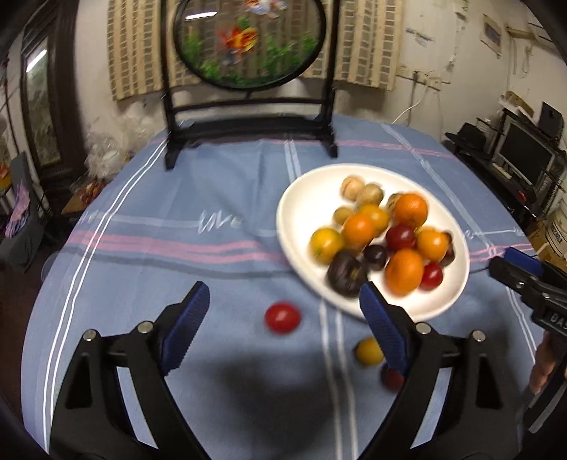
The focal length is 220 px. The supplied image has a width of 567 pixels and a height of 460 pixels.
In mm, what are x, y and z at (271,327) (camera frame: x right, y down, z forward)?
(-9, 85, 166)

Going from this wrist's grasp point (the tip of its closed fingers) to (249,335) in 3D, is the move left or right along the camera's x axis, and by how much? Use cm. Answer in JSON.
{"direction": "left", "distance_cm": 3.0}

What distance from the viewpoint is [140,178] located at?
34.0 cm

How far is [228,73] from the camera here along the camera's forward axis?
1.128 feet

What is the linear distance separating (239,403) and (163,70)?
20.53 inches

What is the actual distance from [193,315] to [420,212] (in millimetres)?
246

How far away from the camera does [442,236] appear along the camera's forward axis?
0.190m

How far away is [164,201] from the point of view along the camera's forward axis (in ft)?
0.988

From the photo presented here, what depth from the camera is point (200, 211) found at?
283 millimetres

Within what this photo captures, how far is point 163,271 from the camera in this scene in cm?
21.2

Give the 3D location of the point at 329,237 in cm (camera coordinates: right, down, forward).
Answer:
(4.5, 1.3, 20.8)

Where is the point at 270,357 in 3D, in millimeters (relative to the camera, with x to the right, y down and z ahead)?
(-11, 113, 161)

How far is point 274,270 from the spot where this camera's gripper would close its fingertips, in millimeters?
83

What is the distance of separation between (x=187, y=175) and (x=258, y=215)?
170mm

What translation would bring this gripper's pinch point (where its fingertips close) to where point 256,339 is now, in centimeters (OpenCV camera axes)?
(-2.3, 6.6, 4.2)

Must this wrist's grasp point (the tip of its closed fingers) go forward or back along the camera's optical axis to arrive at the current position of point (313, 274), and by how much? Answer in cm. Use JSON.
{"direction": "forward", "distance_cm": 7.1}

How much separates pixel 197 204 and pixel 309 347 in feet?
0.773

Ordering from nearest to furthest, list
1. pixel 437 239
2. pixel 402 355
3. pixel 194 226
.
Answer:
pixel 402 355 → pixel 437 239 → pixel 194 226

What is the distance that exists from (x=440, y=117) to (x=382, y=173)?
1.195 m

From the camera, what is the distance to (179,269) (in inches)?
8.54

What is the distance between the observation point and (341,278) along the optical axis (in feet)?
0.604

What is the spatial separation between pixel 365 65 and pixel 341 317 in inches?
39.24

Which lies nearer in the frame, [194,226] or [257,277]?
[257,277]

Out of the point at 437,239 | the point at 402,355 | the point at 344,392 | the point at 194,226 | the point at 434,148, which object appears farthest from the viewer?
the point at 434,148

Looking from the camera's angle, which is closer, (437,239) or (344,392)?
(344,392)

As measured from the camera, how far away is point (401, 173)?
38.1cm
